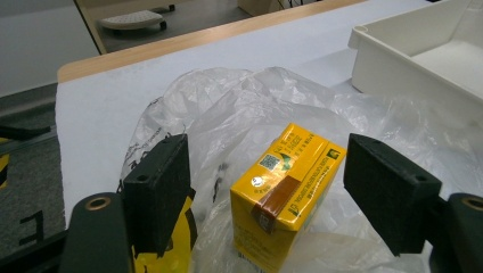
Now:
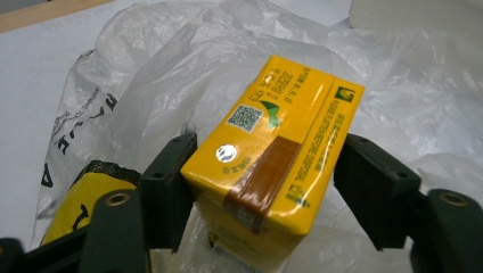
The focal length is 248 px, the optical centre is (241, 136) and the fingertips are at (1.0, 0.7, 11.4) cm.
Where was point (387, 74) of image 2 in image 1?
[382, 130]
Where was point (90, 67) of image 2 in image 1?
[157, 112]
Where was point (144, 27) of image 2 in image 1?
[197, 87]
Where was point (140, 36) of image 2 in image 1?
[194, 93]
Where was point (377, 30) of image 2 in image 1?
[375, 94]
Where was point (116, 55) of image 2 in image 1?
[176, 104]
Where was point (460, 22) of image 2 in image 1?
[435, 95]
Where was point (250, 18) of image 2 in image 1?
[274, 84]
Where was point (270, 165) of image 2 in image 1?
[281, 191]
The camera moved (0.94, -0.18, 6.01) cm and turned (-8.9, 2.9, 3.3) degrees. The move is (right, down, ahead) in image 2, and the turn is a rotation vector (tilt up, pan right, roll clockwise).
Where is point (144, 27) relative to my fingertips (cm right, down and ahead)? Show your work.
In image 1: (197, 87)
Lens distortion: small
Corrected for the turn = (197, 87) rotated by (8.9, -2.9, -3.3) degrees = (178, 48)
Shift in x = 178 - 144 = 34 px
Pixels from centre = 178 - 241 = -63 px
Depth = (focal length * move right - pixels from centre * move ahead) / shift = (248 * 0.94 - (-63) * 6.01) / 34 = (233.12 - (-378.63)) / 34 = 611.75 / 34 = 18.0 cm
Right of the camera: about -7.2 cm
Down from the camera: about -8.0 cm
Offset = (right, down, depth) - fingertips = (-7.2, -8.0, 18.0) - (1.0, 0.7, 11.4) = (-8.2, -8.7, 6.6) cm
If I closed now, would that point be between the fingertips? no
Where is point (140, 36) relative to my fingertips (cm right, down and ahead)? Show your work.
In image 1: (194, 93)
Lens distortion: small
Corrected for the turn = (194, 93) rotated by (8.9, -2.9, -3.3) degrees = (175, 54)
Shift in x = 175 - 140 = 35 px
Pixels from centre = 175 - 241 = -66 px
Depth = (focal length * move right - pixels from centre * move ahead) / shift = (248 * 0.94 - (-66) * 6.01) / 35 = (233.12 - (-396.66)) / 35 = 629.78 / 35 = 18.0 cm
Right of the camera = (x - centre x) * depth / focal length = (140 - 241) * 18.0 / 248 = -7.3 cm
Down from the camera = (y - centre y) * depth / focal length = (36 - 136) * 18.0 / 248 = -7.3 cm
Offset = (right, down, depth) - fingertips = (-7.3, -7.3, 18.0) - (1.0, 0.7, 11.4) = (-8.3, -8.0, 6.6) cm
If I closed now, would that point be between the fingertips? no
